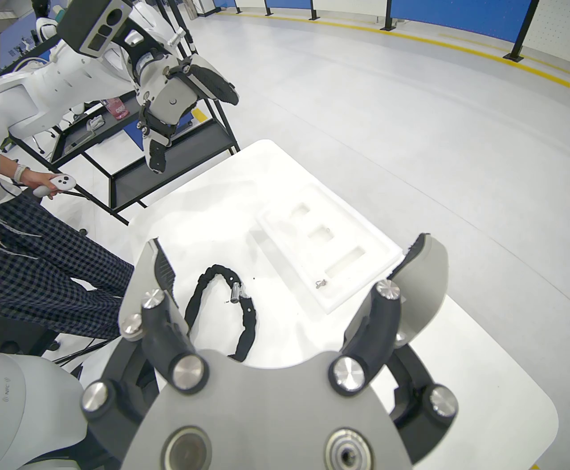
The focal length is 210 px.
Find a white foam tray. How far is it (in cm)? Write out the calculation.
Pixel: (327, 242)
Edges: (291, 264), (359, 213)
Apparent span = sqrt((359 - 291)**2 + (264 - 213)**2) = 85 px
Real span ~ 20.5 cm
Distance from the camera = focal length * real span / apparent span = 210 * 20.5 / 85 = 50.6 cm
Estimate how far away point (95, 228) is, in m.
1.549
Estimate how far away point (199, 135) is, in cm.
128.8
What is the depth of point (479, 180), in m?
1.125
